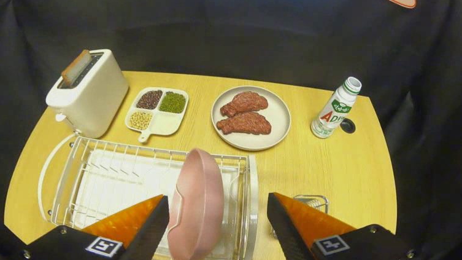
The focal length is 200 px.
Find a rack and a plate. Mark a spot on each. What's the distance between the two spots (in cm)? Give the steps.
Rack: pixel (115, 173), depth ~ 39.9 cm
Plate: pixel (251, 142), depth ~ 46.5 cm
Offset across the image ~ 32.4 cm
Depth offset = 46.5 - 39.9 = 6.6 cm
Straight-line distance = sqrt(offset across the image**2 + depth offset**2) = sqrt(32.4**2 + 6.6**2) = 33.1 cm
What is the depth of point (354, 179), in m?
0.392
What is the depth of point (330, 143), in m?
0.470
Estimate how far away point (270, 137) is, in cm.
47.2
